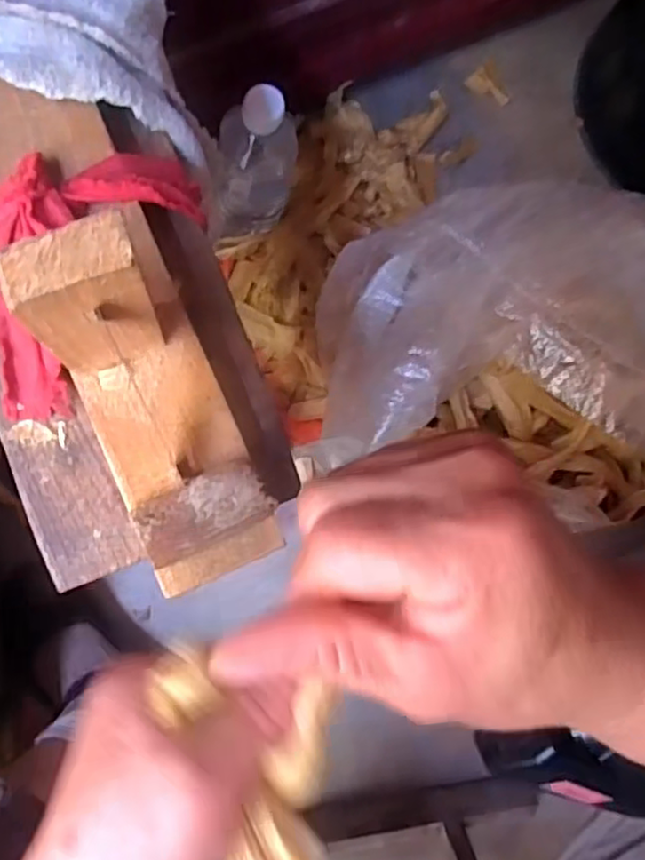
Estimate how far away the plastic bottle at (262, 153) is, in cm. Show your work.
Endpoints: (258, 83), (255, 232)
Real size ≈ 12.5 cm
Size in the image = √((258 − 255)² + (232 − 83)²) = 149 px
Focal length ≈ 670 px
Depth = focal length × real size ÷ size in the image = 670 × 12.5 ÷ 149 = 56.2 cm
